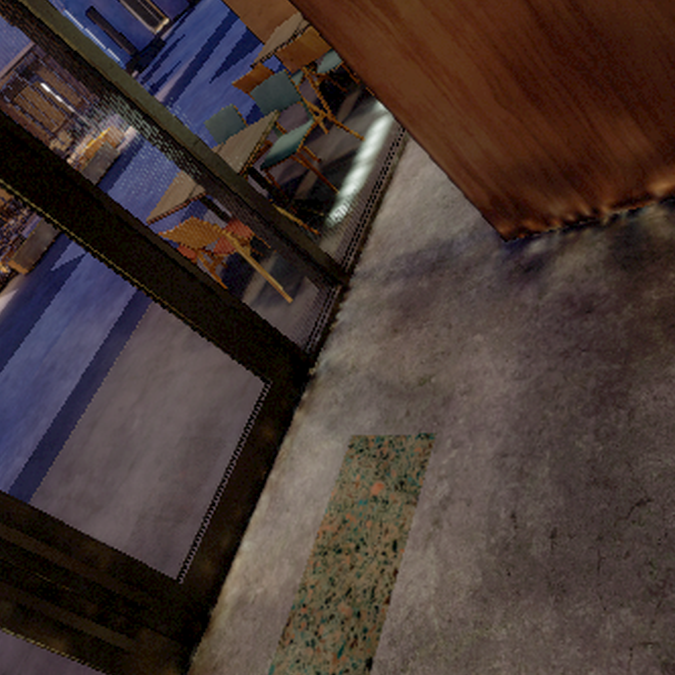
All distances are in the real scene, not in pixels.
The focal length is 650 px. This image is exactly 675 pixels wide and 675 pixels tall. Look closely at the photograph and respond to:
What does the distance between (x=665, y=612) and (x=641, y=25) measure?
1.71 metres

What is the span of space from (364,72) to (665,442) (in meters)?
1.70

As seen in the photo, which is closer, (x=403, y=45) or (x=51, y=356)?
(x=403, y=45)

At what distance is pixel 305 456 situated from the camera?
3266 mm

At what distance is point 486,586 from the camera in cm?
224

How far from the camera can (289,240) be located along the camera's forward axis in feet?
12.0

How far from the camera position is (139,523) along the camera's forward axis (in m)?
4.02

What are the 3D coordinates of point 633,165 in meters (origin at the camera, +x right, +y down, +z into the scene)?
(1.15, -0.68, 2.46)

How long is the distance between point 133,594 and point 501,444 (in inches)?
62.6

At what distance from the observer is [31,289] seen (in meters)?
13.7

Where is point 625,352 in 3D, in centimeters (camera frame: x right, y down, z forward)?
(101, 3, 233)

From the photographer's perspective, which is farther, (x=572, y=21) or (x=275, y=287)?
(x=275, y=287)

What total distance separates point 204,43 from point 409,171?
17.8m

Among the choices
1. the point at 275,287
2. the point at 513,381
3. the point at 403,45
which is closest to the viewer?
the point at 403,45

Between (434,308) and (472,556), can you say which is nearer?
(472,556)

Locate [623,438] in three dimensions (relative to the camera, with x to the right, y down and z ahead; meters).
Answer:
(0.91, 0.30, 2.17)

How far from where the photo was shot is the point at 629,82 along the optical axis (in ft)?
7.06

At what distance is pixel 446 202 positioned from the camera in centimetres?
366

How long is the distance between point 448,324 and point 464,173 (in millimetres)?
706

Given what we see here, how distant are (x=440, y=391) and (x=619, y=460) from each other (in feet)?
2.83

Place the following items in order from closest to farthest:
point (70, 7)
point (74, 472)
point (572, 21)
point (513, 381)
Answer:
point (572, 21)
point (513, 381)
point (74, 472)
point (70, 7)

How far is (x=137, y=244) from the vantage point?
304 cm

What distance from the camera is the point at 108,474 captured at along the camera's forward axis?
4.70 m
